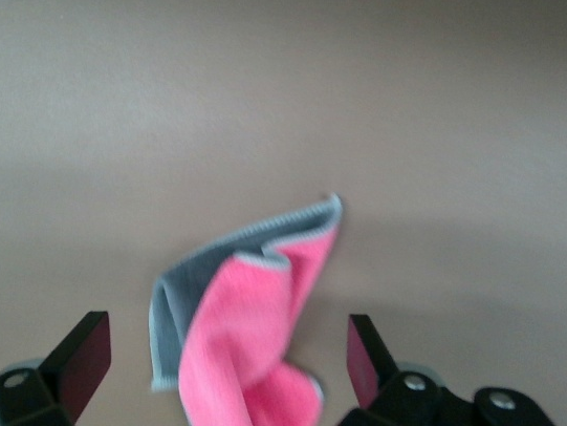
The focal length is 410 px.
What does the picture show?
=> A crumpled two-toned cloth lies on a plain beige surface, with two dark gripper fingers at the lower edges.
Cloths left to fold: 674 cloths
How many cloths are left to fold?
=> 674 cloths
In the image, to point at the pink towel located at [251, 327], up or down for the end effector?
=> Down in the wrist-cam view.
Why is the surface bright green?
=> The surface isn't bright green; it's a plain beige-grey.
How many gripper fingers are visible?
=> Two
